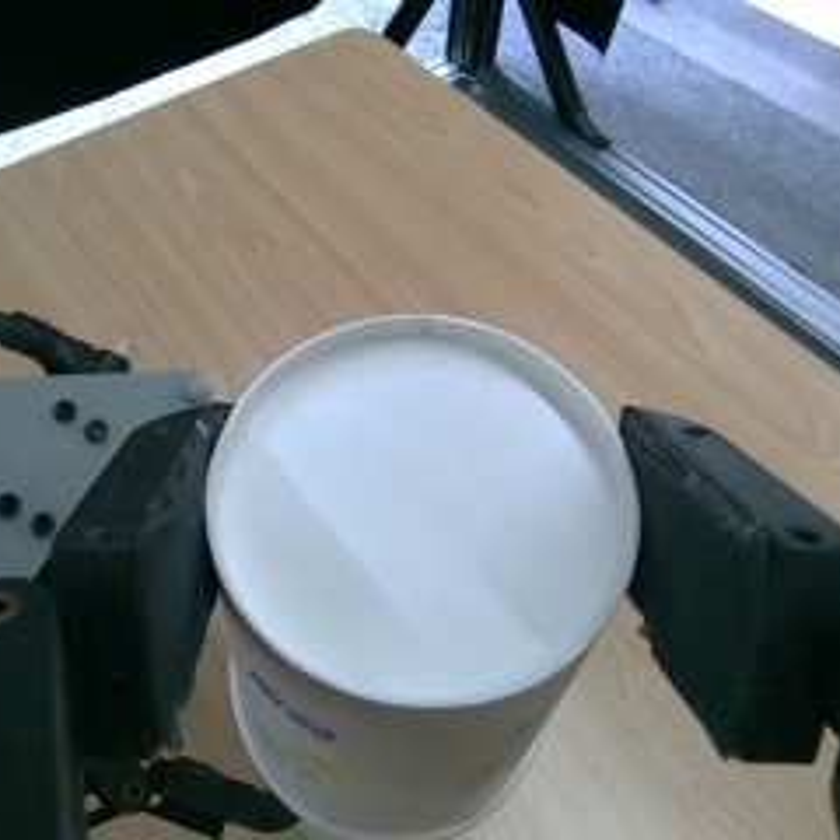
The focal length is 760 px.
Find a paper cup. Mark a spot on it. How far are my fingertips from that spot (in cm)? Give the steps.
Where the fingertips would meet: pixel (408, 463), depth ≈ 11.2 cm
Paper cup: pixel (425, 498), depth ≈ 8.7 cm
Ahead = object depth - fingertip depth = 8.7 - 11.2 = -2.5 cm
Right of the fingertips ≈ 0.0 cm
Down from the fingertips ≈ 0.3 cm
Straight-line distance = √(ahead² + right² + down²) = √((-2.5)² + 0.0² + 0.3²) = 2.5 cm
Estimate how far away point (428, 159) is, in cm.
50.3
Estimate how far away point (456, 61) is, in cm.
157.9
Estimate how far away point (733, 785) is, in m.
0.29
